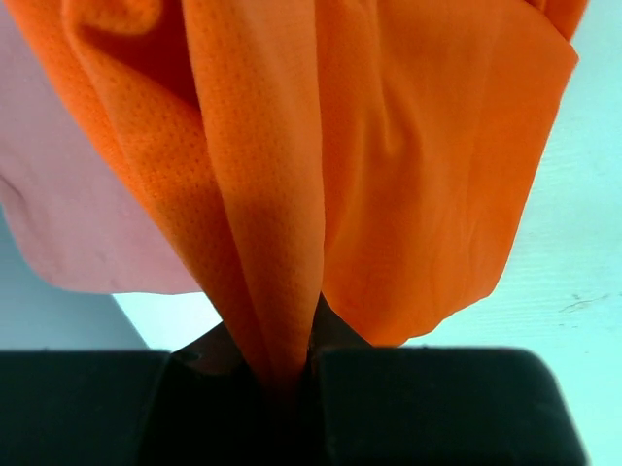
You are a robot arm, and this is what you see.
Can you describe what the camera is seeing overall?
Dark gripper jaws at the bottom of the view are pinching a bright orange piece of fabric that hangs in folds. A pinkish cloth lies to the left, and a pale, light-coloured surface is visible beneath and to the right.

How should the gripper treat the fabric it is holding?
Keep a steady, gentle grip and lift it slowly so the fabric doesn't slip or snag.

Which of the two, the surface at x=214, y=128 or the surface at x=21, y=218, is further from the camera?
the surface at x=21, y=218

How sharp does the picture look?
Somewhat soft, with blurry areas

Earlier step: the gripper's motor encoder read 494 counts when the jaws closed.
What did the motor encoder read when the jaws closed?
494 counts

